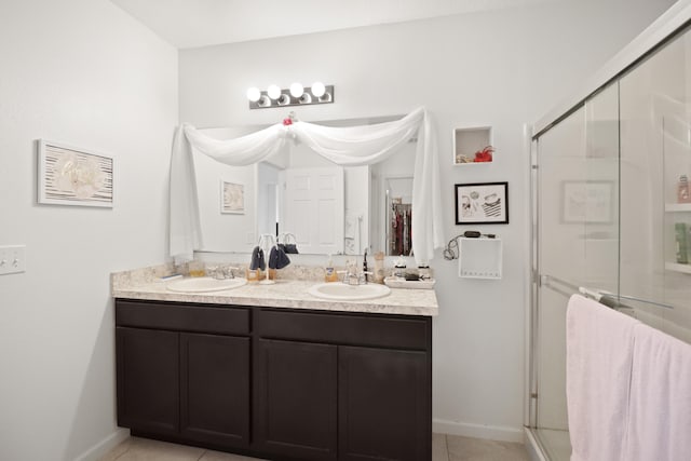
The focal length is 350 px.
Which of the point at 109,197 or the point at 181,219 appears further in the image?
the point at 181,219

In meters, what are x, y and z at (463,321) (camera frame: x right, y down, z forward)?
(0.73, 0.56, 2.13)

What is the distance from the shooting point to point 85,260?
6.05 ft

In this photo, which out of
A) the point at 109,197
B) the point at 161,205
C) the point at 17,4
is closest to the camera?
the point at 17,4

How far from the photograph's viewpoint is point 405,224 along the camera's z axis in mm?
2174

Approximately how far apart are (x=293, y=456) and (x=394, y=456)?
52 centimetres

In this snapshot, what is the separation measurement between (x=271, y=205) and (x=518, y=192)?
1.57 metres

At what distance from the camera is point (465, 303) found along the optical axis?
6.98 feet

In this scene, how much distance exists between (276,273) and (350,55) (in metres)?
1.53

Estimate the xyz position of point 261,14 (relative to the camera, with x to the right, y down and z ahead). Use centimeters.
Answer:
(-51, -132, 211)

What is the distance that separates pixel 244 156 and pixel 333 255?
0.90 meters

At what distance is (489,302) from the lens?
82.7 inches

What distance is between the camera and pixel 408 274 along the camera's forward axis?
6.89 feet

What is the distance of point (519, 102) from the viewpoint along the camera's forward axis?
80.8 inches

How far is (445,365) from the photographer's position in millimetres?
2150

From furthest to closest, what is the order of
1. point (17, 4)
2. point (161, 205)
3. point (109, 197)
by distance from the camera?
point (161, 205)
point (109, 197)
point (17, 4)

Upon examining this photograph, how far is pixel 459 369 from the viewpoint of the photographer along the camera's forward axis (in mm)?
2135

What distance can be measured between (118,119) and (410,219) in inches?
72.8

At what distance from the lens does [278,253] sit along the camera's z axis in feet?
7.25

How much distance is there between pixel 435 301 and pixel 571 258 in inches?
24.6

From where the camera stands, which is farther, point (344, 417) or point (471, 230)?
point (471, 230)

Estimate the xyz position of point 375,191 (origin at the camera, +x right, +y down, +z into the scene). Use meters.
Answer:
(0.19, -0.25, 2.22)

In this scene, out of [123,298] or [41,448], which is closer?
[41,448]
